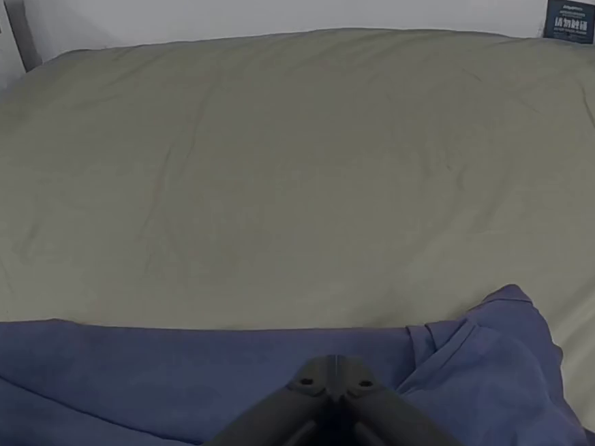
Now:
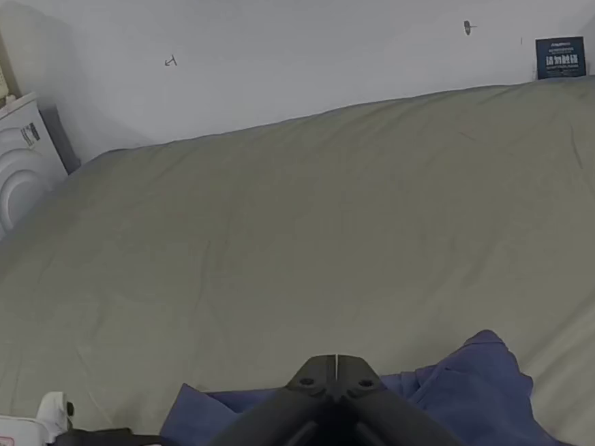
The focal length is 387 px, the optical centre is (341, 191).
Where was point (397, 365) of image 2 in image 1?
[399, 321]
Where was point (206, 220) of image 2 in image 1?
[170, 124]
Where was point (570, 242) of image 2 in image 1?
[588, 202]
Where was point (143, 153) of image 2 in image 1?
[109, 54]
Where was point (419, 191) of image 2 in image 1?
[420, 121]
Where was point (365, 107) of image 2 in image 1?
[359, 31]
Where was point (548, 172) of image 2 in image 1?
[561, 126]
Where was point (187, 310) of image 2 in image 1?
[136, 224]
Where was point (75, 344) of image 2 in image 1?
[2, 258]
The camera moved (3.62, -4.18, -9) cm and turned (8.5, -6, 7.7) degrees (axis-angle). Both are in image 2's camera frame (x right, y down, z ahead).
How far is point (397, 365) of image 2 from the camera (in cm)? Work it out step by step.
Same point in image 1: (399, 321)
Lens distortion: too large to triangulate
Estimated depth ≈ 38.7 cm
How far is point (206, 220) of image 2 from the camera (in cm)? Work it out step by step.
Same point in image 1: (170, 124)
Lens distortion: too large to triangulate
Estimated depth ≈ 72.6 cm
